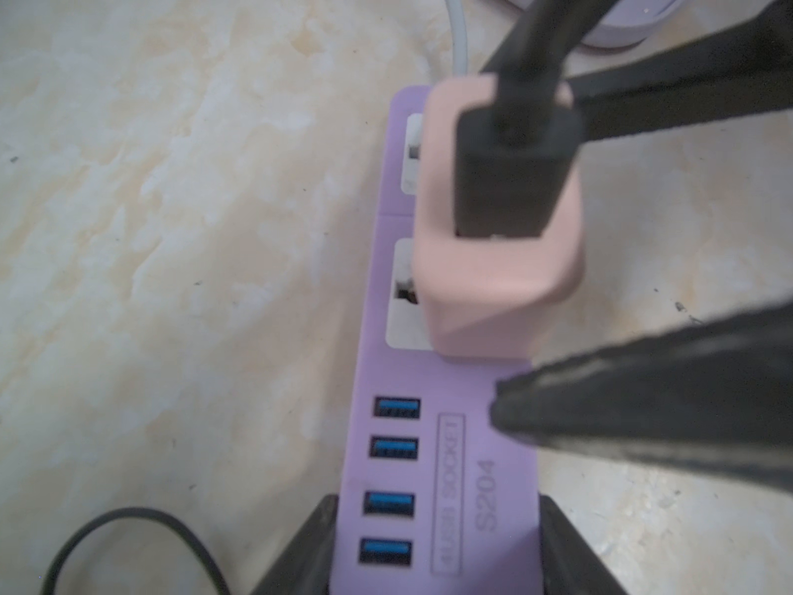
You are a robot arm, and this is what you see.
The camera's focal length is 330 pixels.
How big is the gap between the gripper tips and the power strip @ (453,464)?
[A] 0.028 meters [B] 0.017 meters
[A] 0.028 meters
